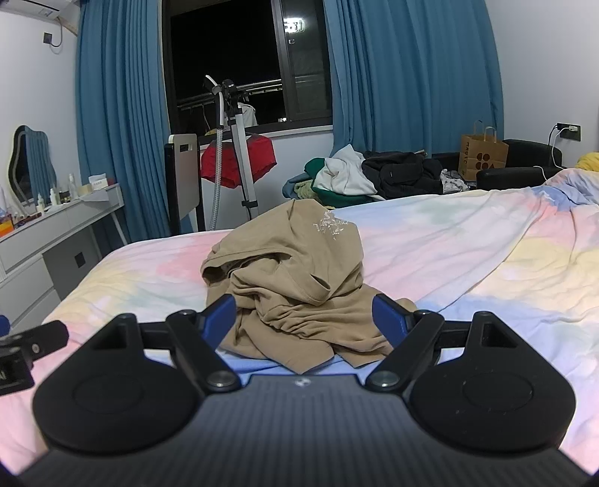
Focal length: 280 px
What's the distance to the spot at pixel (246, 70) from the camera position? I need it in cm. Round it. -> 168 cm.
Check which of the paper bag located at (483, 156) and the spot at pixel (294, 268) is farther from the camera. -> The paper bag located at (483, 156).
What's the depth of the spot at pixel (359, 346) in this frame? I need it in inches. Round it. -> 11 in.
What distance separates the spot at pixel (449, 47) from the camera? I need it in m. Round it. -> 1.36 m.
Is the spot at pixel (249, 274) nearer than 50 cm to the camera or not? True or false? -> True.
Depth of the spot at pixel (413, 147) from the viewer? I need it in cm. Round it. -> 166 cm.
